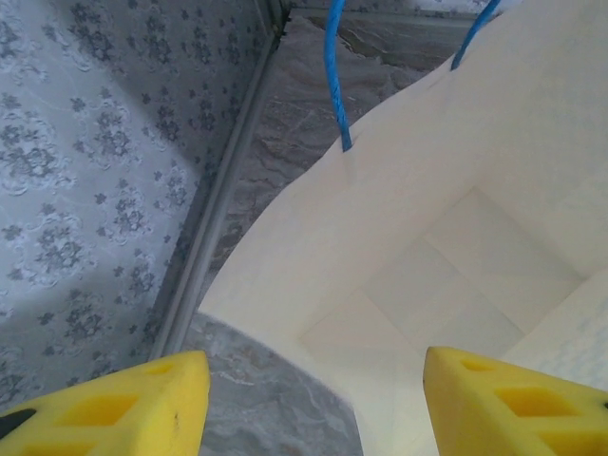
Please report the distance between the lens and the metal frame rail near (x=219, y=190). 20.6 in.
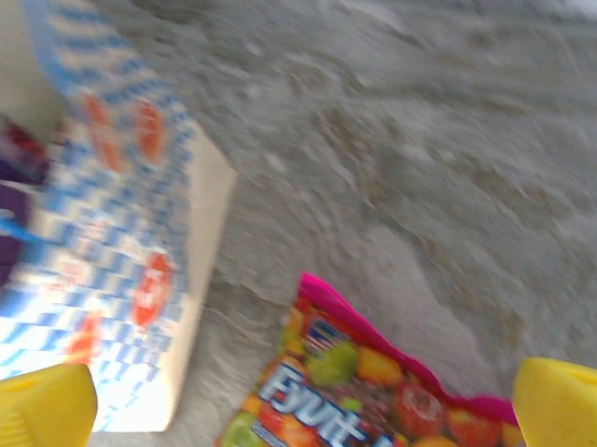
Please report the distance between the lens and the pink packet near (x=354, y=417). 12.8 in.
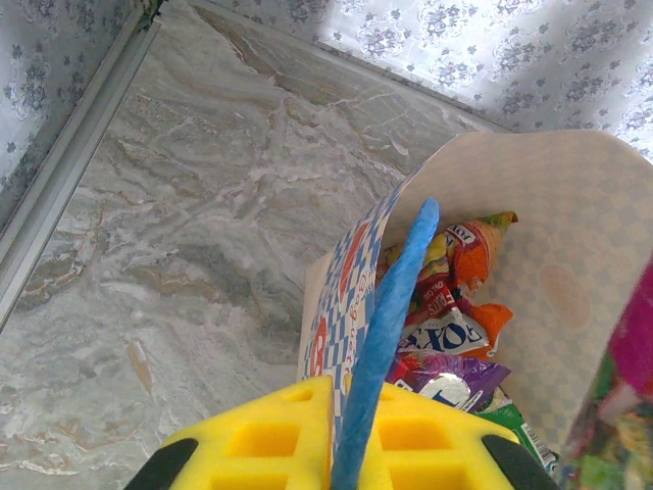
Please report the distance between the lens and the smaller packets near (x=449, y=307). 11.7 in.
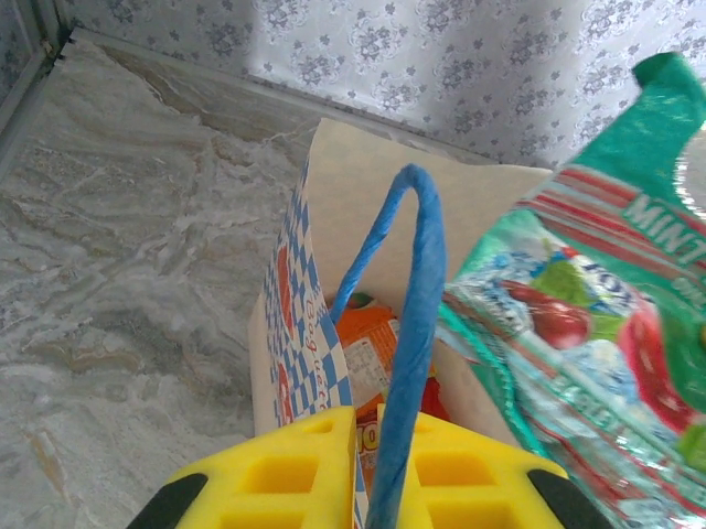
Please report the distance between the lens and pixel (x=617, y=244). 5.6 in.
